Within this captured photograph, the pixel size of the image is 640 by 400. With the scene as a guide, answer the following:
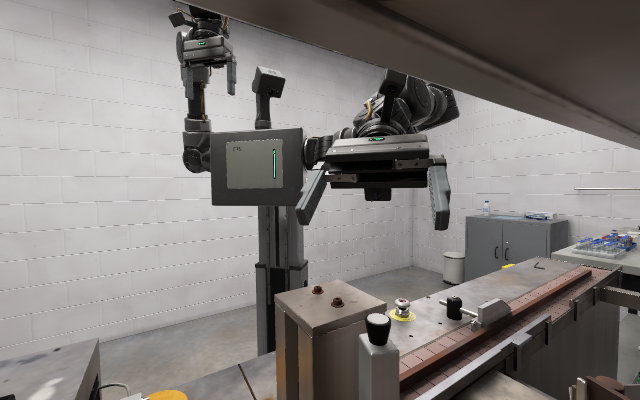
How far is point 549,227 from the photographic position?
7.592 feet

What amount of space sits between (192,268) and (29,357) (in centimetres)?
223.9

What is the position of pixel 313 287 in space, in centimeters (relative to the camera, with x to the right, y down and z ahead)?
(-0.7, 9.2, 27.4)

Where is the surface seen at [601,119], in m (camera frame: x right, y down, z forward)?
(0.167, -0.048, 0.156)

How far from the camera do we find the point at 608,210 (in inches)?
91.32

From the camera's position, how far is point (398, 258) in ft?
12.98

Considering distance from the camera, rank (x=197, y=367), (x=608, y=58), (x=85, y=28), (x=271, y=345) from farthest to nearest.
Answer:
1. (x=85, y=28)
2. (x=197, y=367)
3. (x=271, y=345)
4. (x=608, y=58)

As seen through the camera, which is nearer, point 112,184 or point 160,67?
point 112,184

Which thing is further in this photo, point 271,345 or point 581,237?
point 581,237

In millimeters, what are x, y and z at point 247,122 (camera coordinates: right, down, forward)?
(-744, -795, 2690)

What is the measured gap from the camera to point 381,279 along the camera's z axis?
11.546ft

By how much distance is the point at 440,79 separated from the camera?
92 mm

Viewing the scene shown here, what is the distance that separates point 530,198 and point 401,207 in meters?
1.54

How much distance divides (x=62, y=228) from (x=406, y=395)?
2.60 meters

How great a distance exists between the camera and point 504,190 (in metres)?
3.01

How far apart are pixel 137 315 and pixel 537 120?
13.982 ft

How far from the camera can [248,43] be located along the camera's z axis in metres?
2.67

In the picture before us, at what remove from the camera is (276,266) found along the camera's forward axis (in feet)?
3.70

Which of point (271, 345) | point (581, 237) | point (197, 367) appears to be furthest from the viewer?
point (581, 237)

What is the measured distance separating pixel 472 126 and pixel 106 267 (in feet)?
13.43

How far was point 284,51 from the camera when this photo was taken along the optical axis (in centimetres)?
287.9

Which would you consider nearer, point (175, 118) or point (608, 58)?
point (608, 58)

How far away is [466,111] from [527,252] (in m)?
1.85
